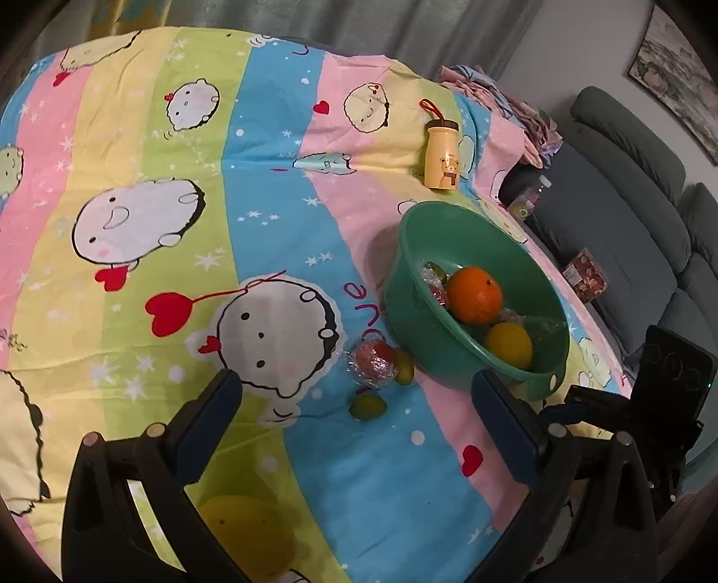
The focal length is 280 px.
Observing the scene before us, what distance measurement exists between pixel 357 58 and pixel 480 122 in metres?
0.363

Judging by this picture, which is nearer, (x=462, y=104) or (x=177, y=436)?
(x=177, y=436)

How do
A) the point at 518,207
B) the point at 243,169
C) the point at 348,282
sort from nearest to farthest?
the point at 348,282 → the point at 243,169 → the point at 518,207

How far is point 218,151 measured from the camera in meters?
0.319

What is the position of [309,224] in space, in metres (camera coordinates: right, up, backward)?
(-0.057, 0.077, -0.297)

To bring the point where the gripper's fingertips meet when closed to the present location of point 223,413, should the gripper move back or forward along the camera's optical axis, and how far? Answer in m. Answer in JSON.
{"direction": "back", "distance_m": 0.043}

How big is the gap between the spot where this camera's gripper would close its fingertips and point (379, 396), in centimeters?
8.5

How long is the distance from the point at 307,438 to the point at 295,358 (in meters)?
0.060

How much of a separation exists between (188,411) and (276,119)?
1.309 ft

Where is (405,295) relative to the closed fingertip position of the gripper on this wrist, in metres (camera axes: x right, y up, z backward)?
(0.034, 0.033, -0.068)

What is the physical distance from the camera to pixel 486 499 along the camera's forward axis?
6.27 inches

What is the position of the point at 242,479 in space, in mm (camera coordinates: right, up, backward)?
(-72, -114, -128)

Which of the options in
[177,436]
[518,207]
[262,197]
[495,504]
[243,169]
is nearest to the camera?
[177,436]

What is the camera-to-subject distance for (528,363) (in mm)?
223

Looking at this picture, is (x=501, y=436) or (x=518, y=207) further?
(x=518, y=207)

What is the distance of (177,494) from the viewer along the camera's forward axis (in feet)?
0.134

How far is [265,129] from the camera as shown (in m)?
0.337

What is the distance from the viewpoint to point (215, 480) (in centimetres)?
12.0

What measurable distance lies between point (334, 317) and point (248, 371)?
8.7cm

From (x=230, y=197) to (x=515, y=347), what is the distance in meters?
0.342

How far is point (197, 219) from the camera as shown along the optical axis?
243mm

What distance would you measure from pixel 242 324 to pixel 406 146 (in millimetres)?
443

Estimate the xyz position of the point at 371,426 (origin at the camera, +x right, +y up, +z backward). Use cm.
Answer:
(0.8, -9.7, -18.2)

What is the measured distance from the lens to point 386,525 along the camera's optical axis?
0.443ft

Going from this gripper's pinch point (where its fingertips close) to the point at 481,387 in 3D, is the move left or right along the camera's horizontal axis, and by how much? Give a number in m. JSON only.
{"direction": "right", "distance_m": 0.049}

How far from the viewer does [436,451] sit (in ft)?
0.600

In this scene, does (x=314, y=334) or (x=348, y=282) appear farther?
(x=348, y=282)
